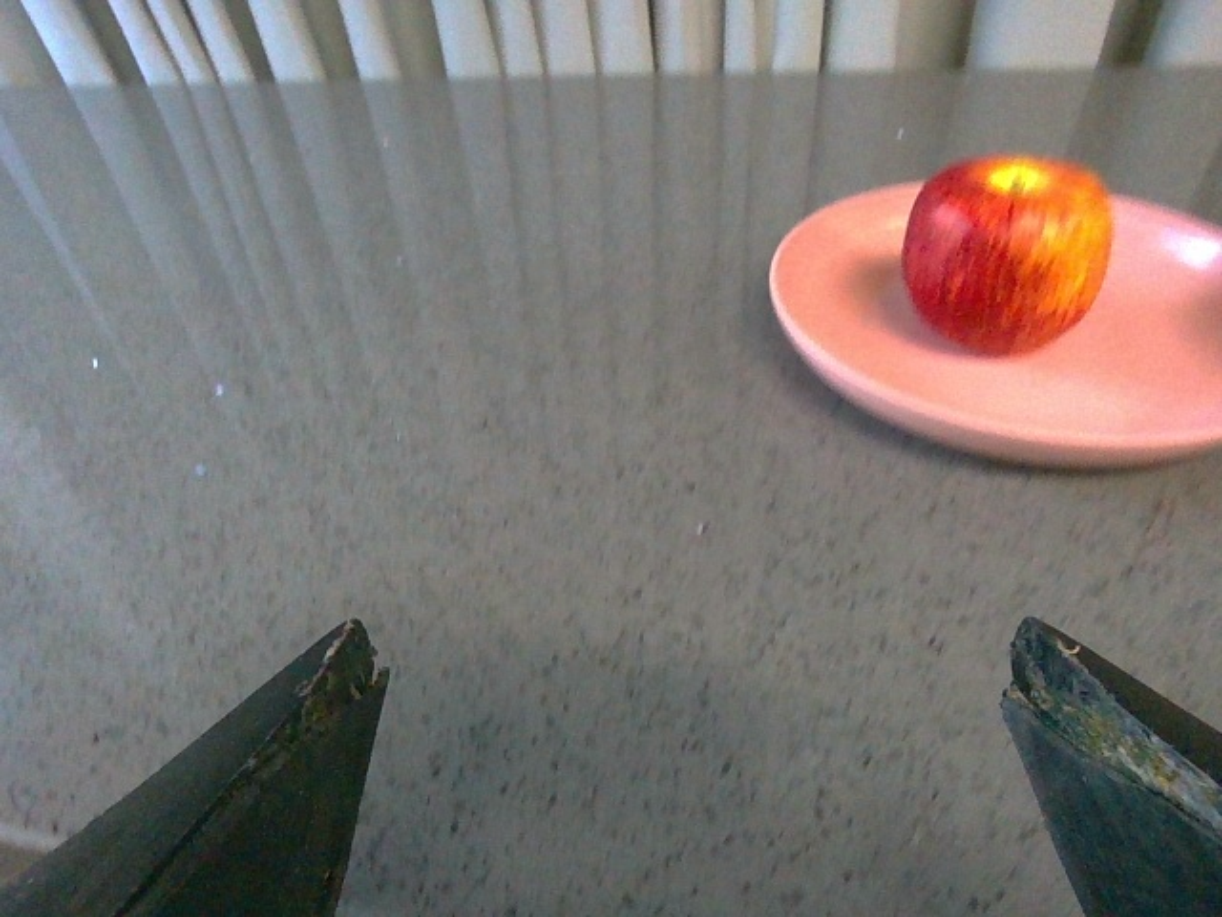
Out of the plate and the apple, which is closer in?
the apple
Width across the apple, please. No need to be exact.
about 70 mm
